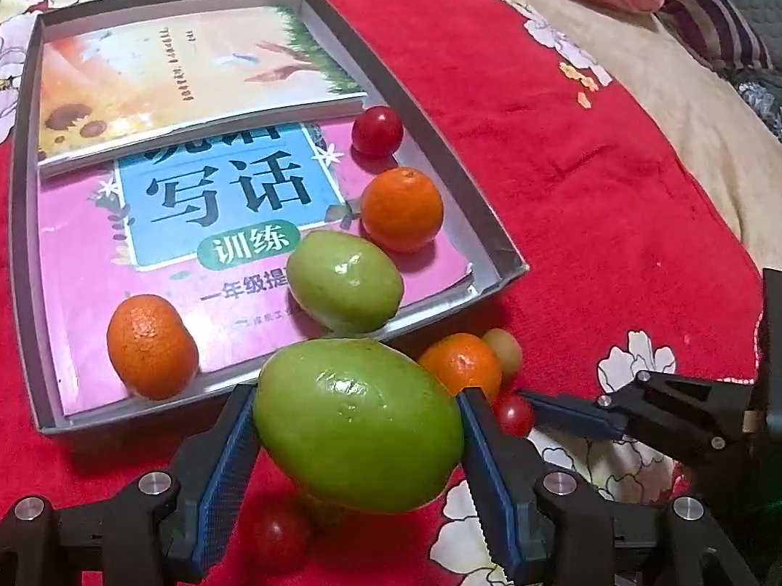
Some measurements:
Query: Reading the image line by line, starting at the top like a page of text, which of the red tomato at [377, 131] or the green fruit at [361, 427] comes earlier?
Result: the red tomato
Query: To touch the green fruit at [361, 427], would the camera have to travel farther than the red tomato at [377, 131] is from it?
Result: no
